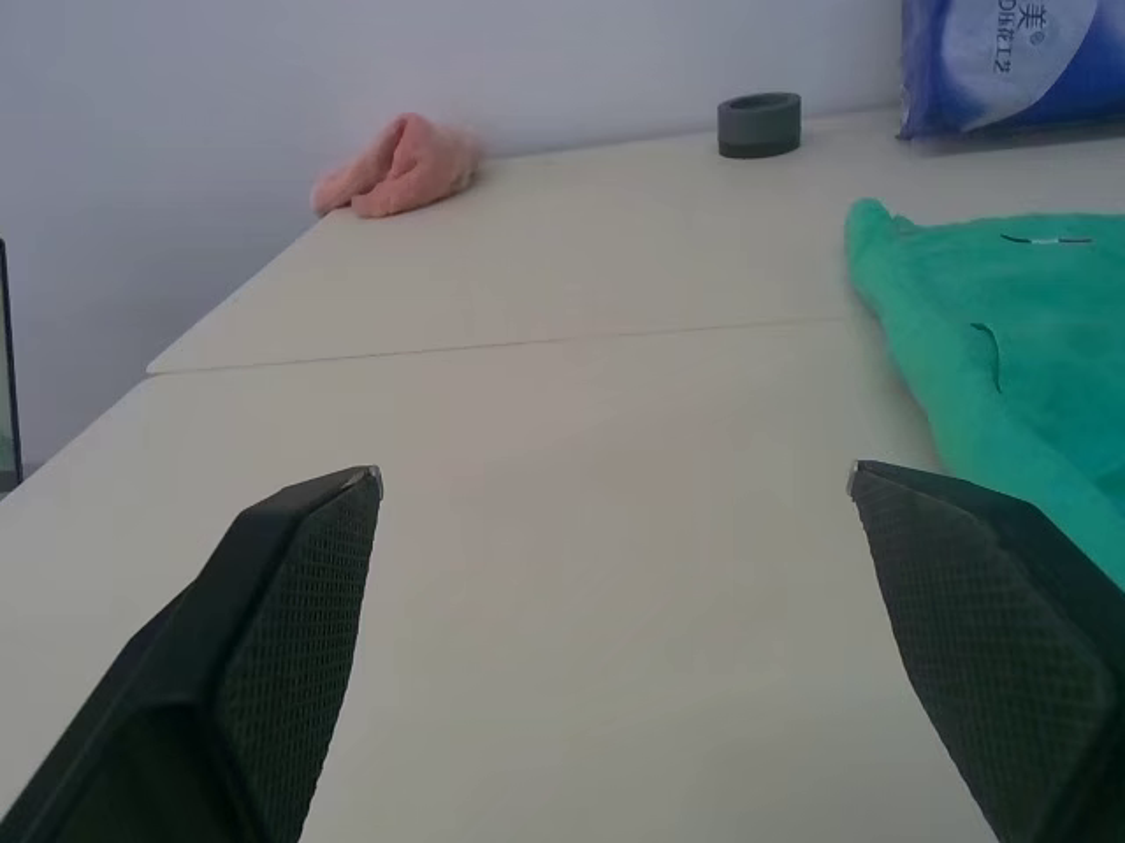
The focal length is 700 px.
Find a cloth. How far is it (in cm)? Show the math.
Position in the image: (419, 162)
Endpoints: (381, 133), (406, 210)
Apparent size = sqrt((406 - 381)**2 + (210 - 133)**2) = 81 px
Real size ~ 7.2 cm
Depth = focal length * real size / apparent size = 700 * 7.2 / 81 = 62.2 cm
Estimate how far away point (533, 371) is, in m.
0.317
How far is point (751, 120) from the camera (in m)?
0.537
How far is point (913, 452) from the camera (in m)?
0.221
